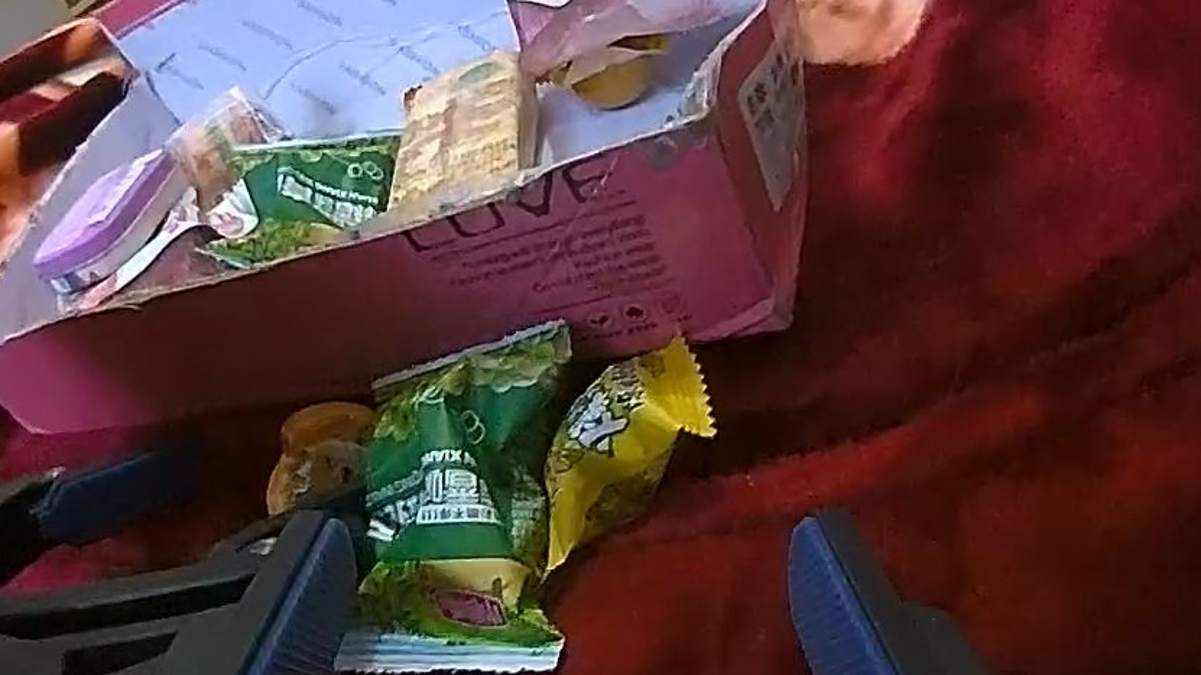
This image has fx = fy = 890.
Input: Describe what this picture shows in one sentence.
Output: A gripper's dark jaws with blue inner pads reach toward small wrapped snacks lying on a red cloth, in front of an open pink box holding more small items.
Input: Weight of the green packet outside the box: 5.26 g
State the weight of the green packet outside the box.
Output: 5.26 g
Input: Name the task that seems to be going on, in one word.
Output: Sorting
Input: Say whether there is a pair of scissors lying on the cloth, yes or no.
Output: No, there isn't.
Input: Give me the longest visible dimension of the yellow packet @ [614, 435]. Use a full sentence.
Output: The estimate for the length of the yellow packet @ [614, 435] is 4.1 centimeters.
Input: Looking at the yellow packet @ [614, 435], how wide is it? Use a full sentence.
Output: A grasp on the yellow packet @ [614, 435] requires a jaw opening of about 2.2 centimeters.
